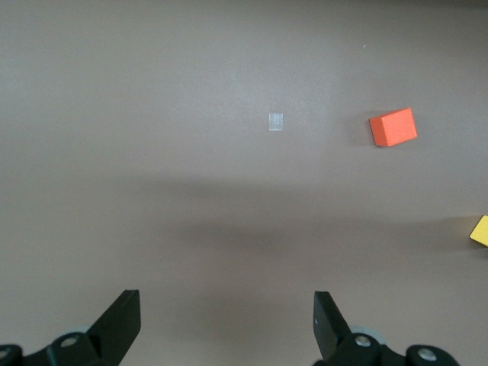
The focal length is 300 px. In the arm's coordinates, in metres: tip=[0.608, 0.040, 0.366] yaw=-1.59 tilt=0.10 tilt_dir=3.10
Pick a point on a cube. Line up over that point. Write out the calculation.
Cube: at (392, 127)
Where the gripper would land: (241, 181)
Offset right in the picture ≈ 0.244 m
Offset up in the picture ≈ 0.091 m
Picture right, in the arm's axes = (cos(yaw), sin(yaw)) = (cos(-1.59), sin(-1.59)) = (-0.019, -1.000)
Picture up, in the arm's axes = (-sin(yaw), cos(yaw)) = (1.000, -0.019)
Move = offset right × picture right + offset up × picture up = 0.244 × (-0.019, -1.000) + 0.091 × (1.000, -0.019) = (0.086, -0.246) m
New position = tip + move = (0.608, 0.040) + (0.086, -0.246) = (0.694, -0.206) m
Distance to move = √(0.086² + (-0.246)²) = 0.261 m
Lined up already (within 0.02 m)? 0.261 ≥ 0.02, so no
